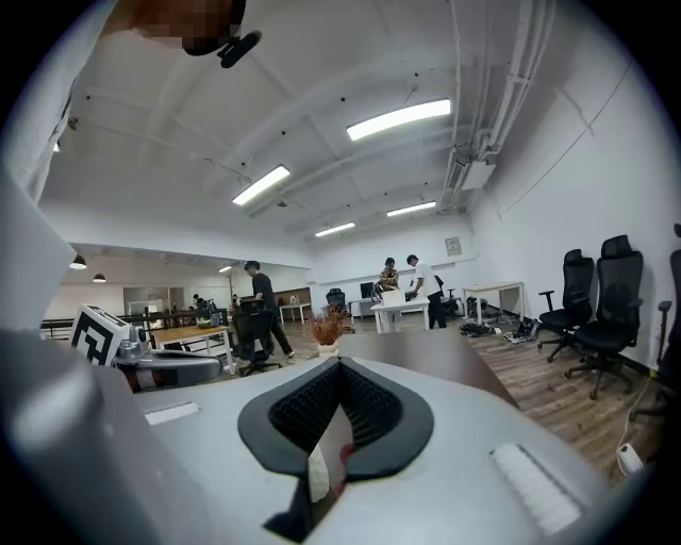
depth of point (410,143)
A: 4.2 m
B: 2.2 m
B
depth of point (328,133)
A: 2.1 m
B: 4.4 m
A
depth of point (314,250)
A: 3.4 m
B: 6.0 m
B
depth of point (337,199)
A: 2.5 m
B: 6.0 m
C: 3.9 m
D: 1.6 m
C
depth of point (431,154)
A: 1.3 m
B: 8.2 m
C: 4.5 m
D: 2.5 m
D
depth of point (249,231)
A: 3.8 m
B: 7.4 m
A
